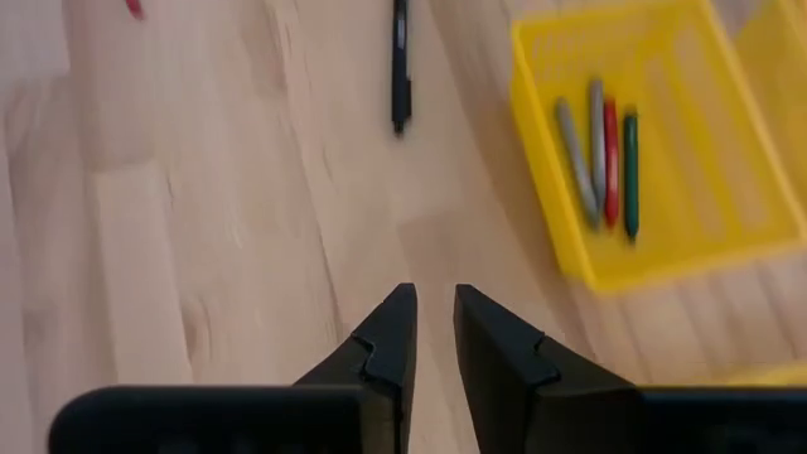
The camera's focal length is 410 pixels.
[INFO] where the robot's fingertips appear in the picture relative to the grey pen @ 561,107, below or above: below
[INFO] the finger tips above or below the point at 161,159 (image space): below
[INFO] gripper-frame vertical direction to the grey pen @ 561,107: up
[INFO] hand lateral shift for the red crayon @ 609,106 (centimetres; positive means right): 12
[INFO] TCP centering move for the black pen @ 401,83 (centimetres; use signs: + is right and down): -1, -5
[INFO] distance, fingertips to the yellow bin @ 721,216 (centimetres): 22
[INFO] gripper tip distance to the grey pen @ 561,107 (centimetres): 21
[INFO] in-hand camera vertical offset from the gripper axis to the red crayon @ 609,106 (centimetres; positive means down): -4
